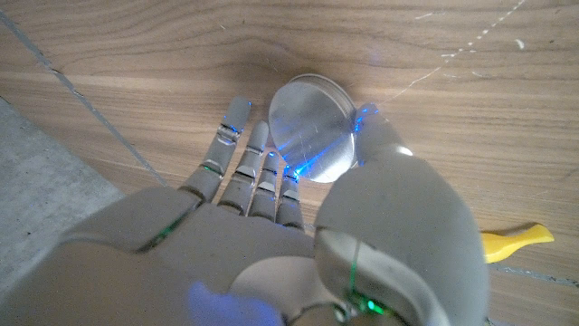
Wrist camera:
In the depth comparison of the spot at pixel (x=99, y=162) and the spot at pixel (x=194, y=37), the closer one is the spot at pixel (x=194, y=37).
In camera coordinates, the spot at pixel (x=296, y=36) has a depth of 0.15 meters.
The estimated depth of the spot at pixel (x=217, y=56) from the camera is 0.18 meters.
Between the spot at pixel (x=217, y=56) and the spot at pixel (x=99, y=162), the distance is 0.44 meters.
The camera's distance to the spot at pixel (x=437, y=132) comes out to 0.17 meters.
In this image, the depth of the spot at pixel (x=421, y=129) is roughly 0.17 meters.
